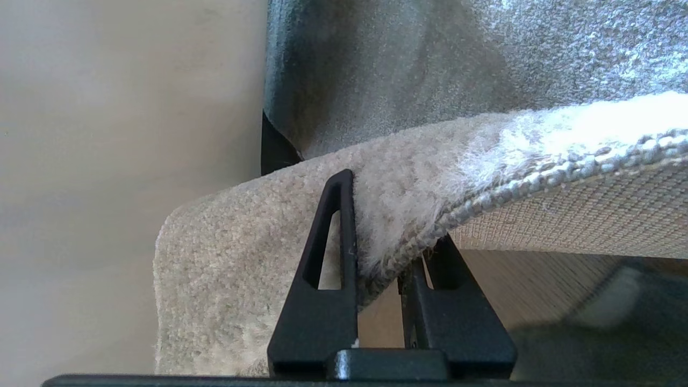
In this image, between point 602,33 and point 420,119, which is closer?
point 602,33

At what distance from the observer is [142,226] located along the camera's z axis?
0.971 feet

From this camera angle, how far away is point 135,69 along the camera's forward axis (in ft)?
0.684

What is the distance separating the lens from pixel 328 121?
1.618 feet

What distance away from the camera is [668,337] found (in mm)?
243

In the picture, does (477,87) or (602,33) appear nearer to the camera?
(602,33)

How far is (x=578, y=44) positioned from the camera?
8.51 inches

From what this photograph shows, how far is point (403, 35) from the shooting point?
0.323 metres

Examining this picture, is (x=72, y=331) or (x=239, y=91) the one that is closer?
(x=239, y=91)

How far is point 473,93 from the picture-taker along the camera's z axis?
28.9 centimetres

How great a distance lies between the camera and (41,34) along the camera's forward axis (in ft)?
0.566

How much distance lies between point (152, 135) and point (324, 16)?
0.837ft

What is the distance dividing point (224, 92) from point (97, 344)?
1.069 ft

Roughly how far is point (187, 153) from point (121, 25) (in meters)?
0.103

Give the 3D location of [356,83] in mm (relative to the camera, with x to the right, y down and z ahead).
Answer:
(11, -132, 409)

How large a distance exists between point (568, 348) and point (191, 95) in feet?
1.250

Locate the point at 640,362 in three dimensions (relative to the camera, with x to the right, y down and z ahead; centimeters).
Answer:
(22.7, 12.9, 26.4)
